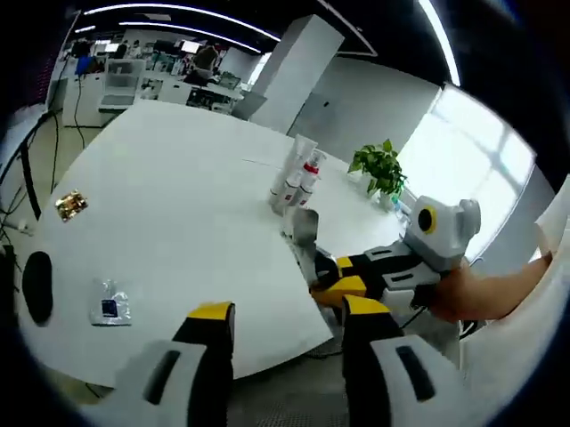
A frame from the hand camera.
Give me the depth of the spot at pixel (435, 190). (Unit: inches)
71.7 inches

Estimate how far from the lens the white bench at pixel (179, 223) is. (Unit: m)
0.286 meters

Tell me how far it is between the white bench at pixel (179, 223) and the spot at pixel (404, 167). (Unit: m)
2.660 meters

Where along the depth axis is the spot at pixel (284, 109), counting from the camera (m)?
2.719 meters

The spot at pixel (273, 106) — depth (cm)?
261.2 centimeters

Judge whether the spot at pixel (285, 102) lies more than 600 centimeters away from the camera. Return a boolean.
false

